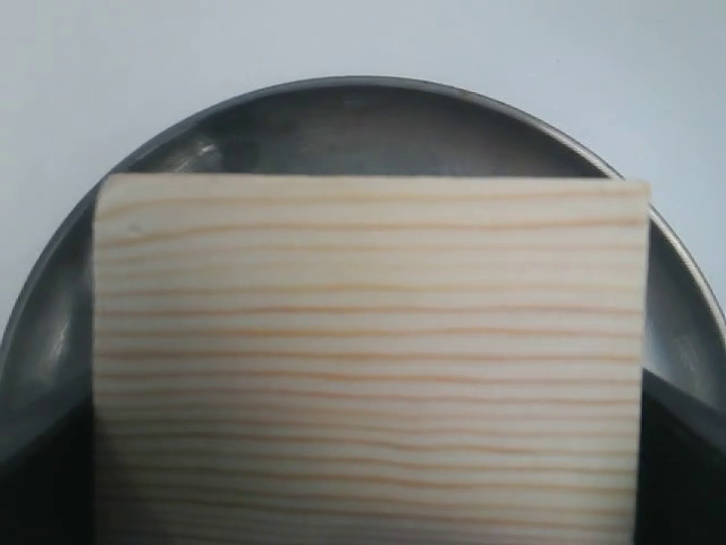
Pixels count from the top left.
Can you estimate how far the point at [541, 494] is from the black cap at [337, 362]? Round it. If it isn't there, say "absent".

absent

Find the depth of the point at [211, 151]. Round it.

~21cm

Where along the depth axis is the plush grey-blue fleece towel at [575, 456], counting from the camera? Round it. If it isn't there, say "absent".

absent

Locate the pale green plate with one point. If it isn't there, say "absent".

absent

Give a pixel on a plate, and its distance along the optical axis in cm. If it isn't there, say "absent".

[339, 118], 21cm

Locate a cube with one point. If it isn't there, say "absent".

[368, 353]

